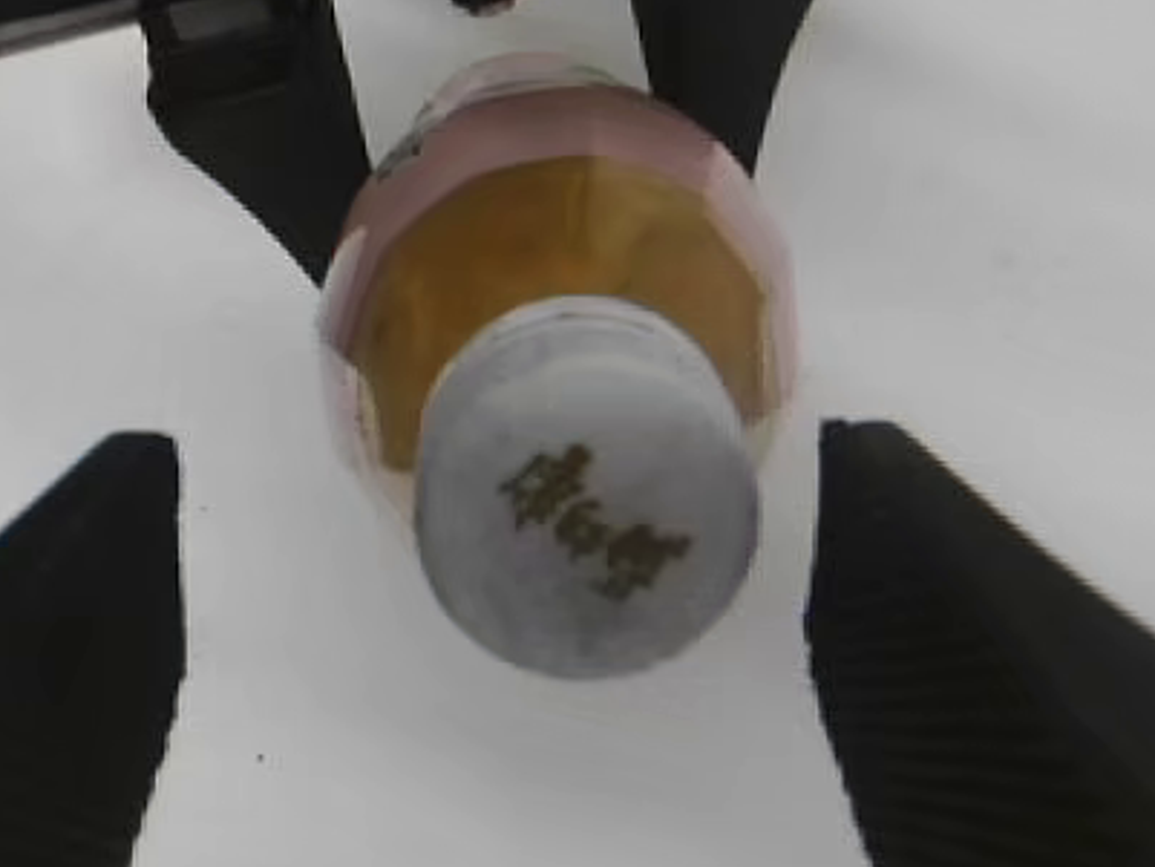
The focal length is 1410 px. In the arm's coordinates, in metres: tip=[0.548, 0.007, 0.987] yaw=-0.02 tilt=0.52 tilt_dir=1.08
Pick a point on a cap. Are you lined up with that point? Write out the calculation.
Cap: pixel (589, 496)
Where the gripper would land: (508, 538)
Gap right in the image ≈ 0.007 m
Gap up in the image ≈ 0.004 m
Image right, in the arm's axes = (cos(yaw), sin(yaw)) = (cos(-0.02), sin(-0.02)) = (1.000, -0.020)
Image up, in the arm's axes = (-sin(yaw), cos(yaw)) = (0.020, 1.000)
Move = gap right · image right + gap up · image up = 0.007 · (1.000, -0.020) + 0.004 · (0.020, 1.000) = (0.007, 0.004) m
Target = tip + move = (0.548, 0.007) + (0.007, 0.004) = (0.555, 0.011) m
Distance to move = √(0.007² + 0.004²) = 0.008 m
Lined up (within 0.02 m)? 0.008 < 0.02, so yes
